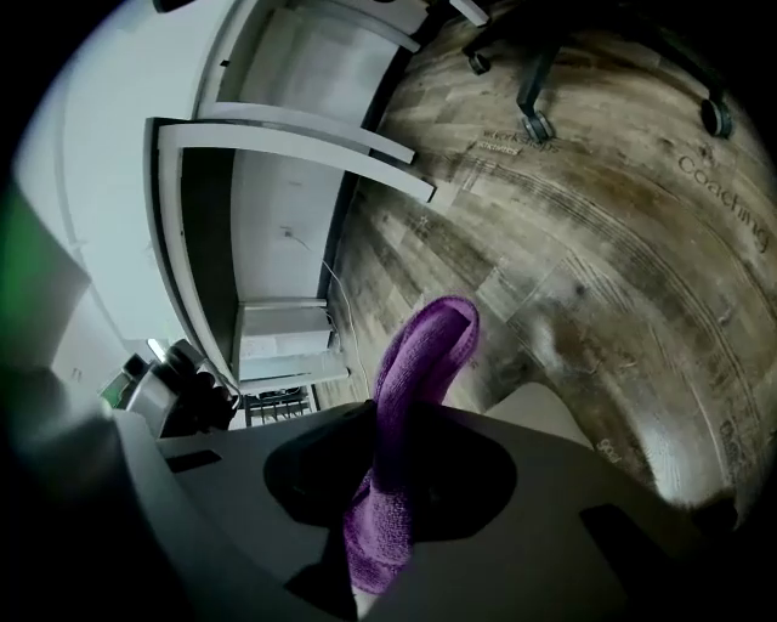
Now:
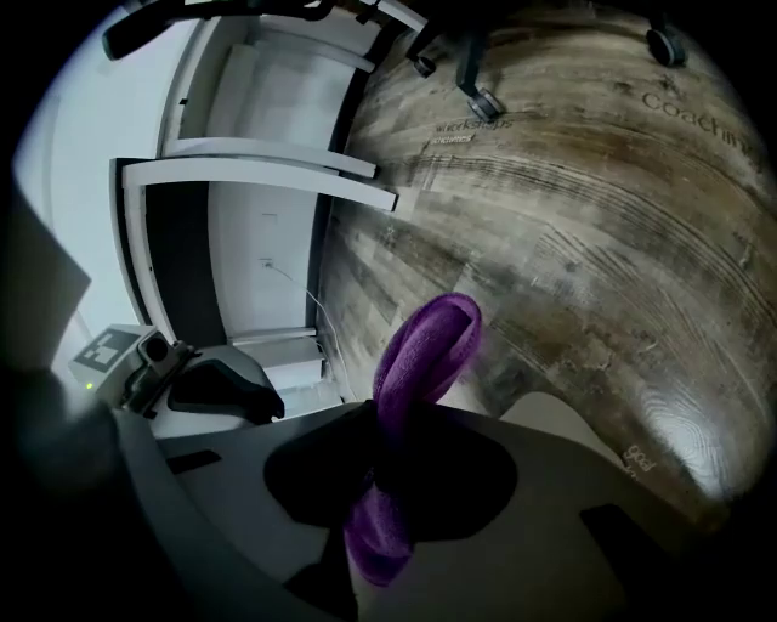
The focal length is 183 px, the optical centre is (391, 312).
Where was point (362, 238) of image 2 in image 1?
[391, 221]
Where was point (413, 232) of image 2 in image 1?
[447, 227]
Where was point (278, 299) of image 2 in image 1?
[294, 268]
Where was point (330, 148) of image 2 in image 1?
[364, 125]
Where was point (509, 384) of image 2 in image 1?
[513, 373]
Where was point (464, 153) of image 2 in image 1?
[508, 165]
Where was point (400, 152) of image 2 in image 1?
[442, 145]
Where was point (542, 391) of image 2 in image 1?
[539, 383]
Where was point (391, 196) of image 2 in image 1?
[428, 187]
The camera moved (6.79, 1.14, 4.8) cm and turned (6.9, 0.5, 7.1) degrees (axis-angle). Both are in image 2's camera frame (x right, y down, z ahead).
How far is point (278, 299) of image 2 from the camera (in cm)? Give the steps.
Same point in image 1: (294, 268)
Lens distortion: too large to triangulate
Depth ~ 122.3 cm
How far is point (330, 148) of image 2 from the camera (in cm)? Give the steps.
Same point in image 1: (364, 125)
Lens distortion: too large to triangulate
Depth ~ 82.4 cm
